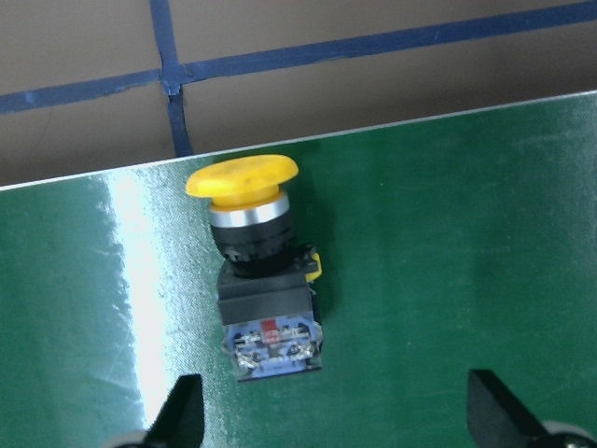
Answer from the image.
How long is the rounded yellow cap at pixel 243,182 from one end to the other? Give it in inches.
1.6 in
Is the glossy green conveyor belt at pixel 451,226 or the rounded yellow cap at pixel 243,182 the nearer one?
The rounded yellow cap
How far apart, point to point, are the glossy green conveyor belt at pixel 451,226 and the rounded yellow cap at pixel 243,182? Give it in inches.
3.4 in
